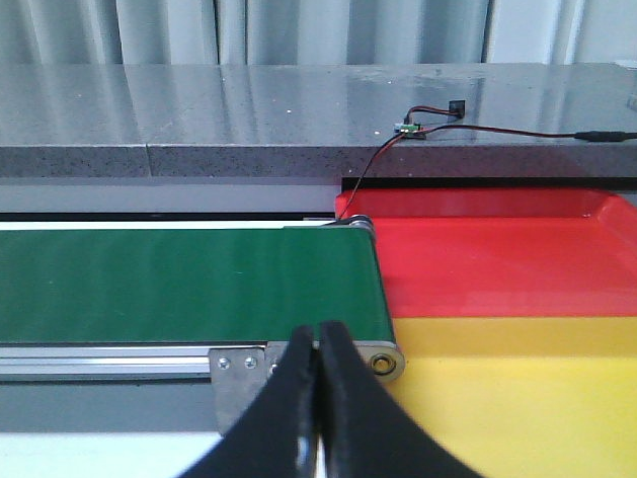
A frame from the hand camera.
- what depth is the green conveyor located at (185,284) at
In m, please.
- 0.351m
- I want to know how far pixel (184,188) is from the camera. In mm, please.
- 592mm
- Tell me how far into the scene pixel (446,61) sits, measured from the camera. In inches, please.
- 45.7in
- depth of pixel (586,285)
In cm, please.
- 46.8cm
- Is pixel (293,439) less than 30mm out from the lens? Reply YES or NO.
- NO
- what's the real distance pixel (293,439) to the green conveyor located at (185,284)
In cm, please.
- 29.4cm
